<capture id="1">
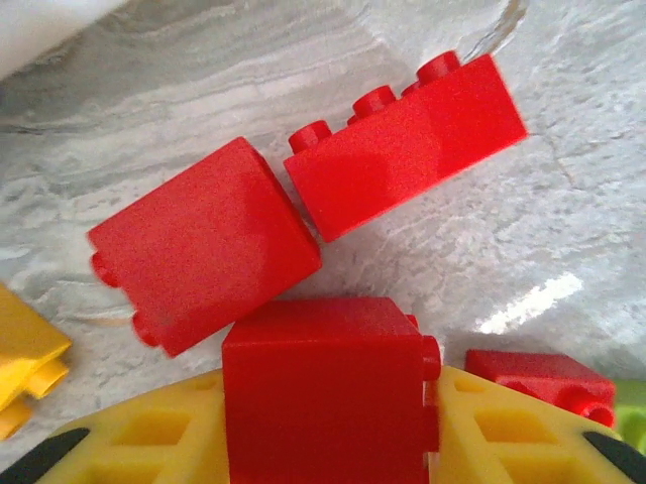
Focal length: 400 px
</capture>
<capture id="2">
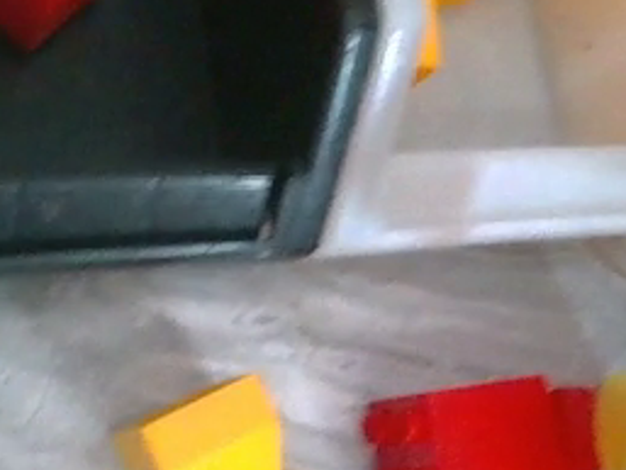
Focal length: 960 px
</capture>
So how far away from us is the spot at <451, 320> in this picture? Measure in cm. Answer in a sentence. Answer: The spot at <451, 320> sits about 29.1 cm away.
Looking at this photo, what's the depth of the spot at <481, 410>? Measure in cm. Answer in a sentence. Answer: The camera is 25.0 cm from the spot at <481, 410>.
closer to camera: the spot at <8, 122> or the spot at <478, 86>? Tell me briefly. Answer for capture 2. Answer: the spot at <8, 122>
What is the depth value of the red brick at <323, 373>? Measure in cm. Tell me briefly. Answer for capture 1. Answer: Around 7.5 cm.
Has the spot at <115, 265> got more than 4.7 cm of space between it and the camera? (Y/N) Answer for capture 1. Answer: Y
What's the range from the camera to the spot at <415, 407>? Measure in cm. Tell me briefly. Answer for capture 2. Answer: Around 24.9 cm.
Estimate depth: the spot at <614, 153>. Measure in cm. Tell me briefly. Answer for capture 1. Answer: About 11.3 cm.
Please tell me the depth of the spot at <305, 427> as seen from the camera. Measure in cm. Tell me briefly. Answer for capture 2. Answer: 26.3 cm or so.
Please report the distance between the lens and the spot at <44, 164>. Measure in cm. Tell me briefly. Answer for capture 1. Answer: 10.9 cm or so.
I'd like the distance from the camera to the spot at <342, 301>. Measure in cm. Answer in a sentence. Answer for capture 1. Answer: It's about 10.6 cm away.
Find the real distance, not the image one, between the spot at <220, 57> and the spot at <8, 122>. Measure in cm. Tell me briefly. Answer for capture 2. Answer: Roughly 6.1 cm.
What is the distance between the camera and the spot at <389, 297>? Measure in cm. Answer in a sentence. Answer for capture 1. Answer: The spot at <389, 297> sits about 11.1 cm away.
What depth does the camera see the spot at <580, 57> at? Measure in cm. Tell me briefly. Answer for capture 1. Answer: Roughly 11.1 cm.
